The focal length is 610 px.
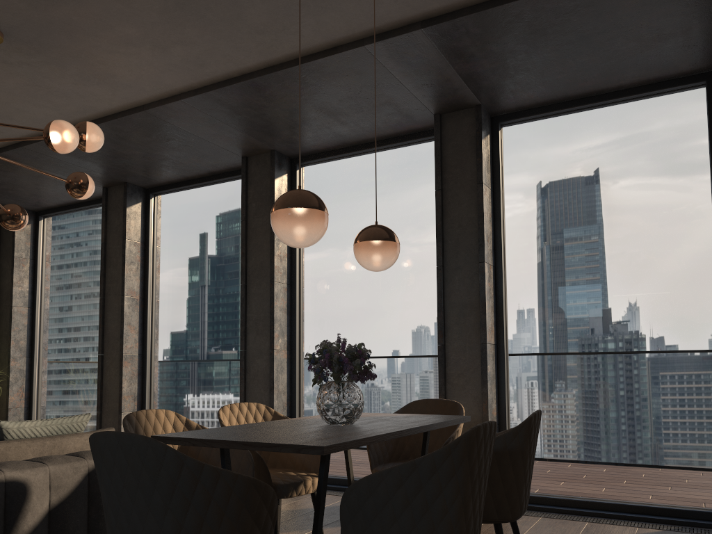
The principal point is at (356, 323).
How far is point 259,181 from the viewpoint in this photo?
5633 millimetres

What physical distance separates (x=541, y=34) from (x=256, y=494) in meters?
3.21

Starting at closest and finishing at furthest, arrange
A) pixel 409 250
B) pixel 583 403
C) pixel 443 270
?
1. pixel 583 403
2. pixel 443 270
3. pixel 409 250

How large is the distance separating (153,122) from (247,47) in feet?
4.57

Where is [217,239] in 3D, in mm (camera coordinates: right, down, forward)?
(-1391, -844, 6188)

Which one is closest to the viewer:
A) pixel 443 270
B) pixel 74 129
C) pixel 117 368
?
pixel 74 129

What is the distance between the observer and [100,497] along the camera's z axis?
309 cm

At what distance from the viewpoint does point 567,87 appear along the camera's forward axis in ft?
14.3

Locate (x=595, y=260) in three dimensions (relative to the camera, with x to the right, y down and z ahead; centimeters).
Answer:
(173, -45, 443)

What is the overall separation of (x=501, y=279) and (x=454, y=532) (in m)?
3.06

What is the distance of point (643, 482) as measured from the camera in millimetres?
4192

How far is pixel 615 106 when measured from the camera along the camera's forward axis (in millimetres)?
4438

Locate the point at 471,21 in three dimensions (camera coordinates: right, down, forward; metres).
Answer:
(0.66, -1.73, 3.53)

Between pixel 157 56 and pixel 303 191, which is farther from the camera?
pixel 157 56

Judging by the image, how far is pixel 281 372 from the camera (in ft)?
18.0

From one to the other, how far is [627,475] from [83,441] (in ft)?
11.5

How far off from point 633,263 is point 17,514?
4.00 m

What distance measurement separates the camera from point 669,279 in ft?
13.8

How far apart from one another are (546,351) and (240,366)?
267 cm

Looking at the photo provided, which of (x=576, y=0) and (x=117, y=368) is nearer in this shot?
(x=576, y=0)

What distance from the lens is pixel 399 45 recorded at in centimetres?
379

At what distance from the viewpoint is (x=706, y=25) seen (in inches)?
141

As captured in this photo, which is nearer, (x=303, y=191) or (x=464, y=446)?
(x=464, y=446)
